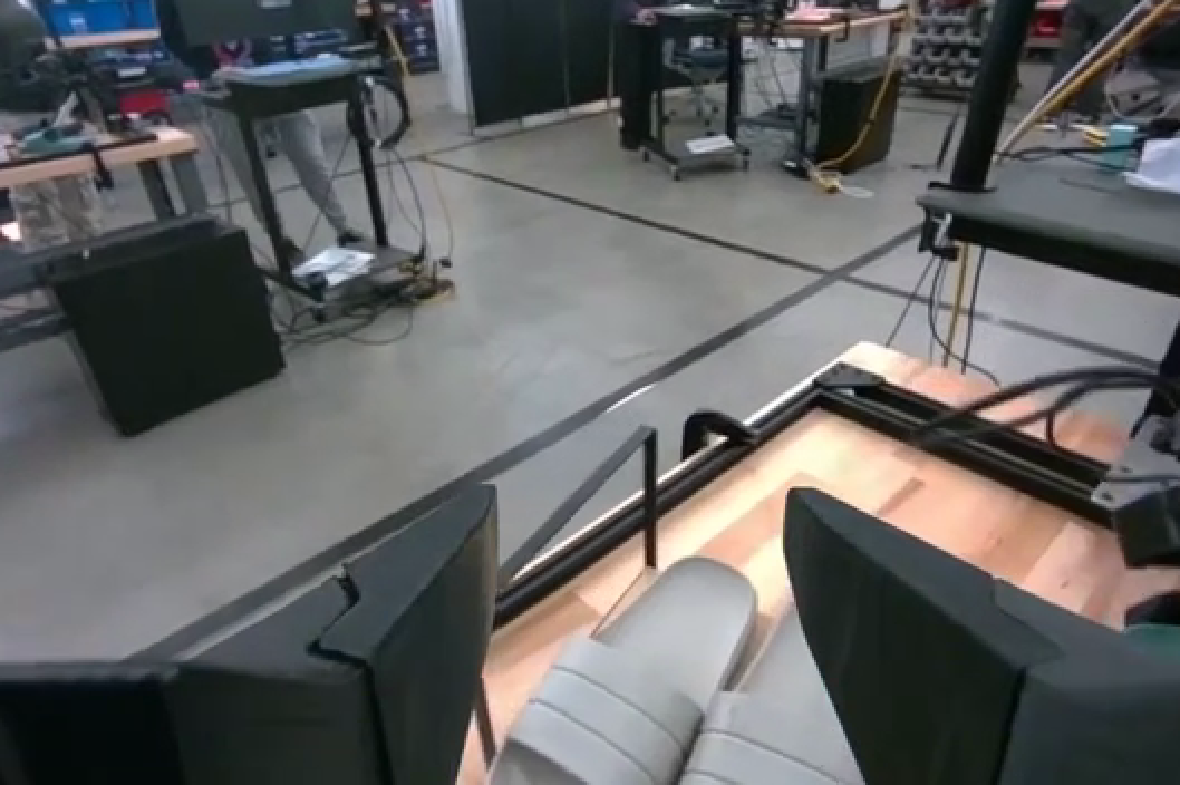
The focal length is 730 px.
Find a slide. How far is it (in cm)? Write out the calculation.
Location: (607, 721)
Edges: (564, 651), (699, 721)
Size in the image = √((699 − 564)² + (721 − 651)²) = 152 px
True size ≈ 8.8 cm
Depth = focal length × true size / size in the image = 730 × 8.8 / 152 = 42.3 cm
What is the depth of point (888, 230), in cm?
372.5
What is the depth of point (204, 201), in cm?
273.8
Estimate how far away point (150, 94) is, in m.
2.788
